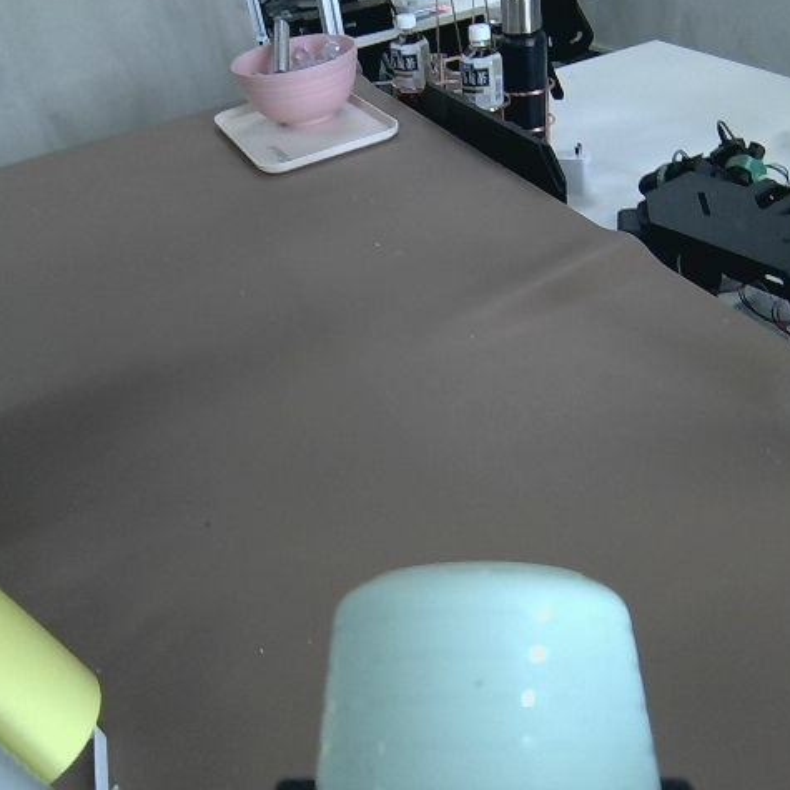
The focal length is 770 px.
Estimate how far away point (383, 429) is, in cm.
62.1
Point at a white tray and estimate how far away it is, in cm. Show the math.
Location: (276, 148)
Edge pixels: (231, 140), (395, 128)
Size in pixels = √((395 − 231)² + (140 − 128)²) = 164 px
True size ≈ 25.7 cm
Depth = focal length × true size / size in pixels = 770 × 25.7 / 164 = 120.7 cm
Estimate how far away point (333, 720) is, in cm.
11.4
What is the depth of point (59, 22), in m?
1.685
